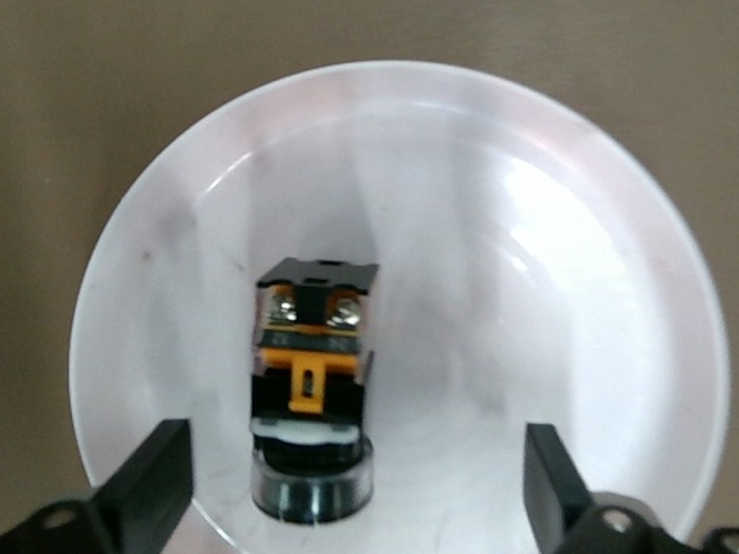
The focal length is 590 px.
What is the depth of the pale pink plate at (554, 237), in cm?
17.1
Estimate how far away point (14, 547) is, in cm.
10.2
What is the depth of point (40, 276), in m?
0.184
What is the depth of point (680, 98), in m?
0.175
